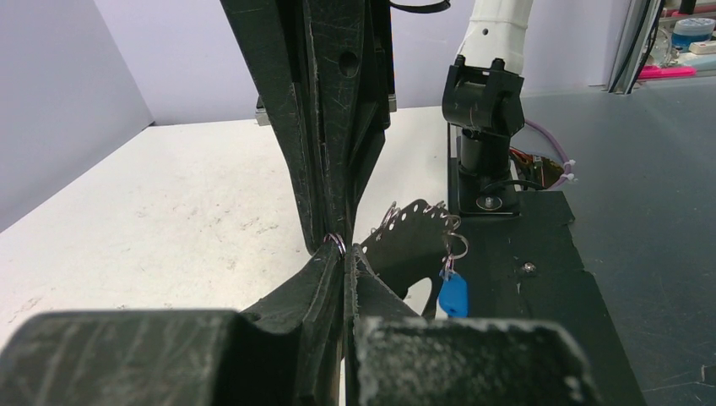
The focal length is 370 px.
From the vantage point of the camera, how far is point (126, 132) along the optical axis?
0.855m

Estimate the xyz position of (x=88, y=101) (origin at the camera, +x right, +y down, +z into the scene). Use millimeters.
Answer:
(-566, -223, 763)

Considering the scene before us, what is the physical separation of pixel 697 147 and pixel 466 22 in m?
0.409

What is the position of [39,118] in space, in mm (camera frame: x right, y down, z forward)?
(-590, -165, 672)

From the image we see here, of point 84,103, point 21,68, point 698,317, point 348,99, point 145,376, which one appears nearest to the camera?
point 145,376

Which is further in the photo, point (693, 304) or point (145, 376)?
point (693, 304)

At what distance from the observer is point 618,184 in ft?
1.482

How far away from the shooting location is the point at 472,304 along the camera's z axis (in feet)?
1.139

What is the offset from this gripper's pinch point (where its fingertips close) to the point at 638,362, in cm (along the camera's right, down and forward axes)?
(22.6, 10.4, 13.3)

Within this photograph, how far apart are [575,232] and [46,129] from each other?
2.926ft

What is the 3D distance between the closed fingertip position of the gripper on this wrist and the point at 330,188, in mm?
26

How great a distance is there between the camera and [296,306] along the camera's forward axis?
8.1 centimetres

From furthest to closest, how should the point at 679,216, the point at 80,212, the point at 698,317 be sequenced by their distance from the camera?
the point at 80,212 > the point at 679,216 > the point at 698,317

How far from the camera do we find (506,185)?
18.30 inches

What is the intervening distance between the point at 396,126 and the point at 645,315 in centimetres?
47.1

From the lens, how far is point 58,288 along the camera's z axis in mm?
455

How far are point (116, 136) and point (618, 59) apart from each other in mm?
1034

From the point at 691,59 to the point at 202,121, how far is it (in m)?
1.062

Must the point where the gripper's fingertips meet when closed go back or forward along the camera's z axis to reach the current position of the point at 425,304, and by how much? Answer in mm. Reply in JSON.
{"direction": "forward", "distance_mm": 187}

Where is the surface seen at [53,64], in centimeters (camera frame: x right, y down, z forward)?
(-58.1, -27.4, 69.4)

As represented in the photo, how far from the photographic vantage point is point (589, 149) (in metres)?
0.524

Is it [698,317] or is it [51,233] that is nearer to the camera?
[698,317]

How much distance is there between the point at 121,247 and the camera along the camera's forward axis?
50.5 cm

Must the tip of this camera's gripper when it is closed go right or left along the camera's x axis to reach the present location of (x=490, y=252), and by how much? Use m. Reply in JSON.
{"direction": "right", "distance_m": 0.151}

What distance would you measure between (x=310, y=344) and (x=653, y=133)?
0.659 m

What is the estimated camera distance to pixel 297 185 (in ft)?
0.510

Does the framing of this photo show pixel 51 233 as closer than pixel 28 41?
Yes
